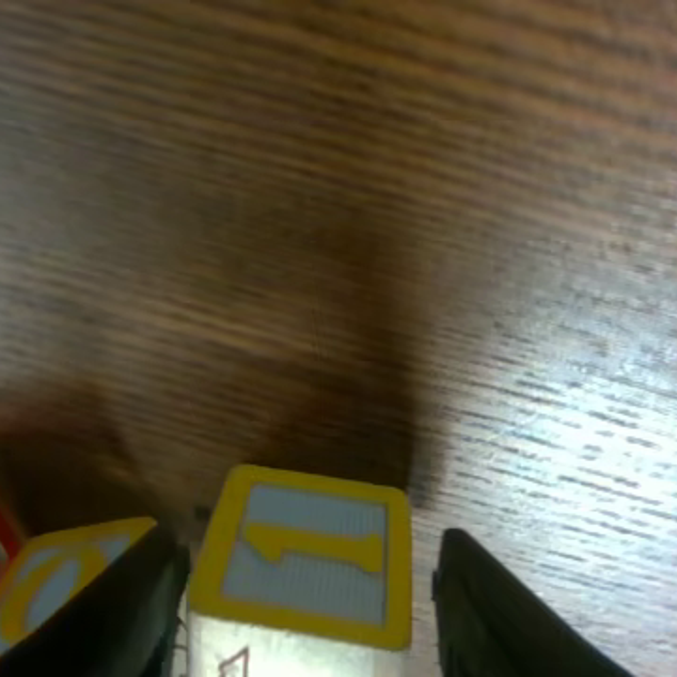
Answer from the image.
With respect to the gripper tips, the lateral displacement of the yellow-edged block seen at 61,561 is 43 millimeters to the left.
Along where the gripper points, the separation between its tips and the yellow-edged block seen at 61,561 is 9 millimeters.
